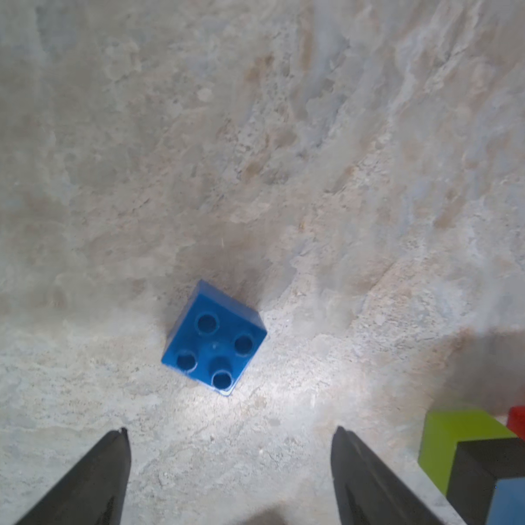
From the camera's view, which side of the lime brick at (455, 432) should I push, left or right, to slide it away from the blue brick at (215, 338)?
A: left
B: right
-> A
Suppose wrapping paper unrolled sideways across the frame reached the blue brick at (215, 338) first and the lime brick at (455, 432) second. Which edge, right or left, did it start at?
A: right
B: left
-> B
